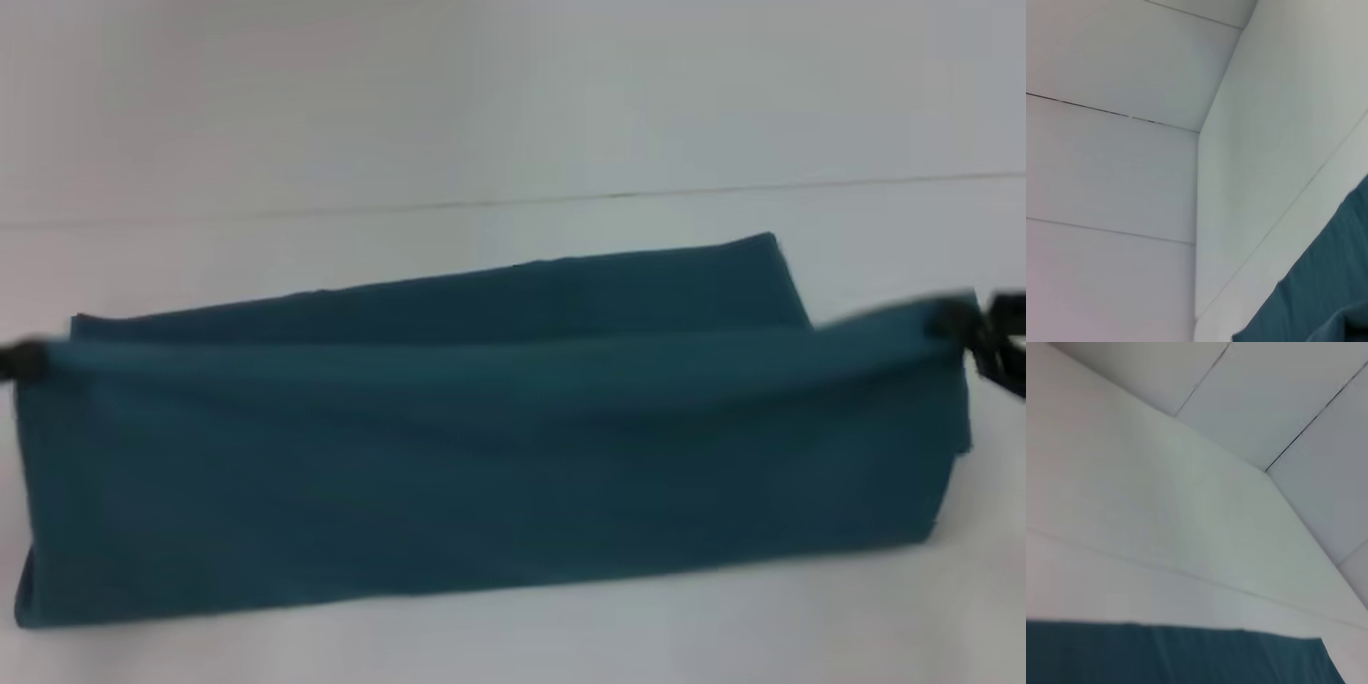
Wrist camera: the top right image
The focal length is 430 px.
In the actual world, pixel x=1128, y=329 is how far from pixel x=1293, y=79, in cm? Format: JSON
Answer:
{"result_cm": 65.7}
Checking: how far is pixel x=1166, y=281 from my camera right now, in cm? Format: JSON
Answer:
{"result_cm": 107.3}
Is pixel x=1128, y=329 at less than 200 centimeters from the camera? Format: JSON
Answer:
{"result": true}
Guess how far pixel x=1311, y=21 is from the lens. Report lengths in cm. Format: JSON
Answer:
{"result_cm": 66.9}
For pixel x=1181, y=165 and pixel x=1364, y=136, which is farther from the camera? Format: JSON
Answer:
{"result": "pixel x=1181, y=165"}
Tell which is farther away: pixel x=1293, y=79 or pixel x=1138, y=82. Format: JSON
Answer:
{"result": "pixel x=1138, y=82"}
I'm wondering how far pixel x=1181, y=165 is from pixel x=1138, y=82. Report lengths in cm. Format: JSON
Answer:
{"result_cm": 26.9}
